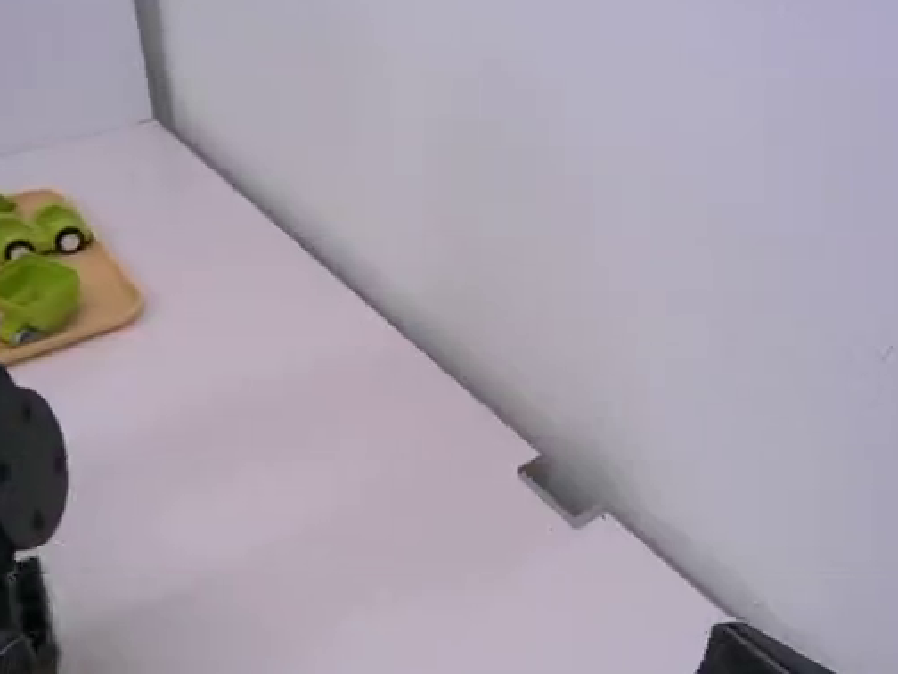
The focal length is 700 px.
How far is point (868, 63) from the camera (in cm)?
30.3
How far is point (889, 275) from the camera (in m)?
0.33
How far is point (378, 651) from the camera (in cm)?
42.7
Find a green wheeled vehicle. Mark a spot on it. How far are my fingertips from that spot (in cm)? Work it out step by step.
Where the fingertips would meet: pixel (372, 667), depth ≈ 9.5 cm
Green wheeled vehicle: pixel (34, 291), depth ≈ 61.8 cm
Ahead = object depth − fingertip depth = 61.8 − 9.5 = 52.3 cm
Right of the fingertips ≈ -29.7 cm
Down from the fingertips ≈ -14.2 cm
Total distance = √(ahead² + right² + down²) = √(52.3² + (-29.7)² + (-14.2)²) = 61.8 cm
